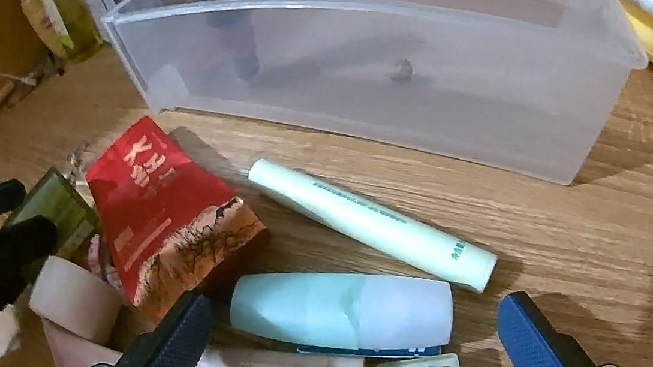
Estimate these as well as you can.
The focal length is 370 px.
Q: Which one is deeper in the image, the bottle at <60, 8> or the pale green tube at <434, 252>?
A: bottle
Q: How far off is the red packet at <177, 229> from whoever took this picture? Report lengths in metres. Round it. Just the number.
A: 0.12
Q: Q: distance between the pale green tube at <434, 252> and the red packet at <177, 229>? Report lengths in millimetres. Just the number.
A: 90
